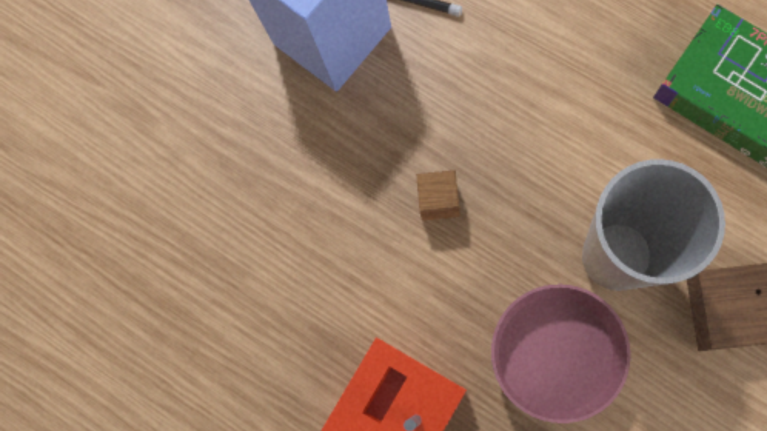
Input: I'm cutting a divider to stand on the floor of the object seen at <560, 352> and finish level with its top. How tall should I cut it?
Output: 0.022 m
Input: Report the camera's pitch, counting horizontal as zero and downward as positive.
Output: 74°
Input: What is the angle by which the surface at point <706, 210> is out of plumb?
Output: 6°
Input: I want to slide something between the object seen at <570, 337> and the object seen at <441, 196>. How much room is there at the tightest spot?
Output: 0.070 m
